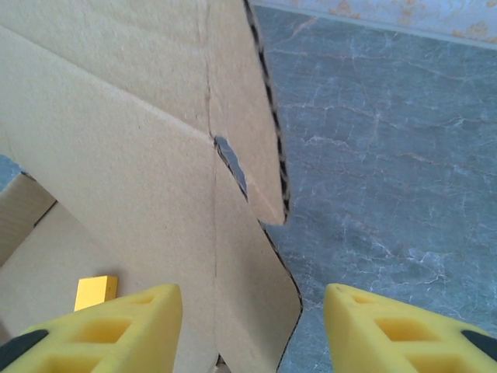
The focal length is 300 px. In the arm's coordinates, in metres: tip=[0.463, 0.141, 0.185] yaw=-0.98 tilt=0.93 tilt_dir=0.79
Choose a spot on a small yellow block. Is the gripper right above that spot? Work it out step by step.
Small yellow block: at (95, 291)
Going straight down, the gripper lands at: (307, 317)
Offset right in the image ≈ -0.188 m
Offset up in the image ≈ 0.024 m
Image right, in the arm's axes = (cos(yaw), sin(yaw)) = (cos(-0.98), sin(-0.98)) = (0.557, -0.830)
Image up, in the arm's axes = (-sin(yaw), cos(yaw)) = (0.830, 0.557)
Move = offset right · image right + offset up · image up = -0.188 · (0.557, -0.830) + 0.024 · (0.830, 0.557) = (-0.085, 0.169) m
Goal = tip + move = (0.463, 0.141) + (-0.085, 0.169) = (0.378, 0.310) m
Length of the move = √((-0.085)² + 0.169²) = 0.189 m
Lined up (within 0.02 m)? 0.189 ≥ 0.02, so no
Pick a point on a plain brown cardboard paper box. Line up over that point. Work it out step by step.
Plain brown cardboard paper box: at (119, 91)
Going straight down, the gripper lands at: (307, 317)
Offset right in the image ≈ -0.043 m
Offset up in the image ≈ 0.069 m
Image right, in the arm's axes = (cos(yaw), sin(yaw)) = (cos(-0.98), sin(-0.98)) = (0.557, -0.830)
Image up, in the arm's axes = (-sin(yaw), cos(yaw)) = (0.830, 0.557)
Move = offset right · image right + offset up · image up = -0.043 · (0.557, -0.830) + 0.069 · (0.830, 0.557) = (0.033, 0.074) m
Goal = tip + move = (0.463, 0.141) + (0.033, 0.074) = (0.496, 0.215) m
Length of the move = √(0.033² + 0.074²) = 0.081 m
Lined up to begin with (within 0.02 m)? 0.081 ≥ 0.02, so no
